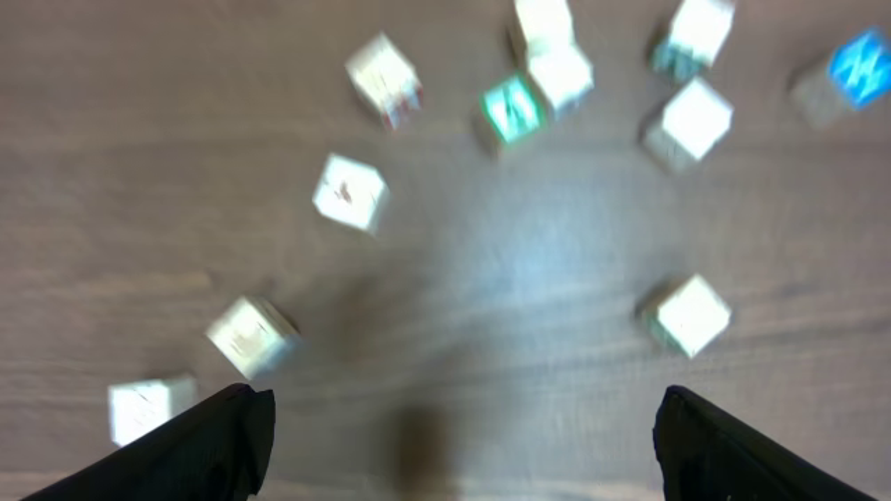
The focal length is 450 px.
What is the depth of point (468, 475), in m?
0.268
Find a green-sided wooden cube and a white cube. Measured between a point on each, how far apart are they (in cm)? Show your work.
Green-sided wooden cube: pixel (511, 112), depth ≈ 25.2 cm
White cube: pixel (351, 192), depth ≈ 25.2 cm
Gap across the image ≈ 10.0 cm
Depth gap = 25.2 - 25.2 = 0.0 cm
Straight-line distance = √(gap across the image² + depth gap²) = √(10.0² + 0.0²) = 10.0 cm
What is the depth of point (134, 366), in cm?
27.4
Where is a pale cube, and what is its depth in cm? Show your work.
Pixel: (252, 333)
Opposite edges: (227, 310), (278, 360)
Size in pixels = √((278 - 227)² + (360 - 310)²) = 71 px
Actual size ≈ 3.9 cm
Distance from the camera = focal length · actual size / size in pixels = 450 · 3.9 / 71 = 24.7 cm
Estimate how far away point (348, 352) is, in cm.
27.4
